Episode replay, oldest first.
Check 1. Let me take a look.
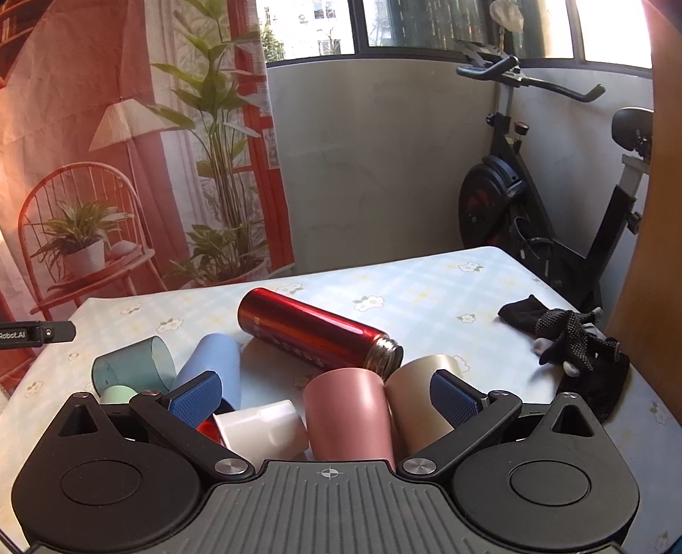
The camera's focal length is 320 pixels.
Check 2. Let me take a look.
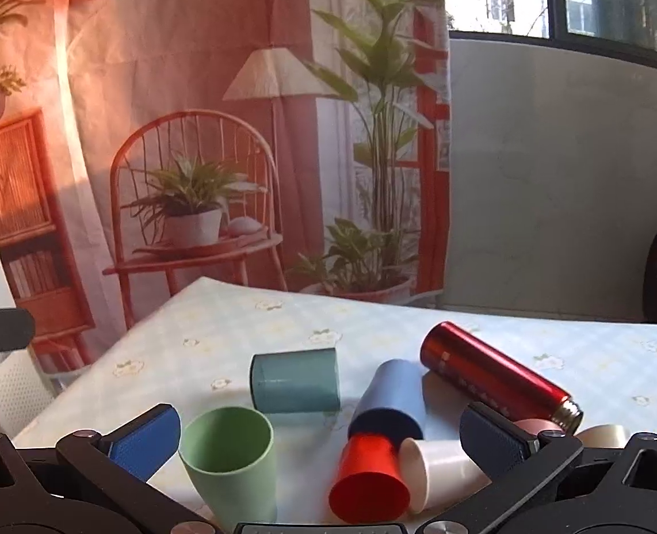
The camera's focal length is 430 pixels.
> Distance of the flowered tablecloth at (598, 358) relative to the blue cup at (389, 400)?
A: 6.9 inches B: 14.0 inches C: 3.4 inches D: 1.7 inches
B: 14.0 inches
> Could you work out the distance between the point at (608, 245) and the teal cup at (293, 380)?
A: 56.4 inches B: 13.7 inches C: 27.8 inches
A: 56.4 inches
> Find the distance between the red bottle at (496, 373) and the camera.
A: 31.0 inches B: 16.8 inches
B: 16.8 inches
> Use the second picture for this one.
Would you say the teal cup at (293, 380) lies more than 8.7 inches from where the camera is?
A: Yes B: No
A: Yes
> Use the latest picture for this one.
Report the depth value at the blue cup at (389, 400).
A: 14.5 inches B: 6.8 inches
A: 14.5 inches
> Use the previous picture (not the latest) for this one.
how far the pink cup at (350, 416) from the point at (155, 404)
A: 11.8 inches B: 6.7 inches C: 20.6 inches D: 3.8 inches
B: 6.7 inches
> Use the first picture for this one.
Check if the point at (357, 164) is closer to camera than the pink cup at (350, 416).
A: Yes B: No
B: No
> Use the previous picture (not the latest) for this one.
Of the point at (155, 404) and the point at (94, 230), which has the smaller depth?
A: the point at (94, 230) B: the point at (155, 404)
B: the point at (155, 404)
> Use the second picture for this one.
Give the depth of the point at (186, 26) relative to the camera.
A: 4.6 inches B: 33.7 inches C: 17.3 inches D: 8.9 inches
B: 33.7 inches
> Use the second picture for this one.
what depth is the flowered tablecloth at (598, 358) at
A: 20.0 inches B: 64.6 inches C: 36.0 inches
A: 20.0 inches
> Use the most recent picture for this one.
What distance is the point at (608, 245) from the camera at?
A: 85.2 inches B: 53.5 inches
B: 53.5 inches
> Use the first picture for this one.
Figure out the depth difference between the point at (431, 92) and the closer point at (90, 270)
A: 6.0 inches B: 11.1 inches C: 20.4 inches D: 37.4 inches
C: 20.4 inches
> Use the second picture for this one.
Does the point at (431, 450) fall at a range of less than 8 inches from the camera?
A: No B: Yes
A: No
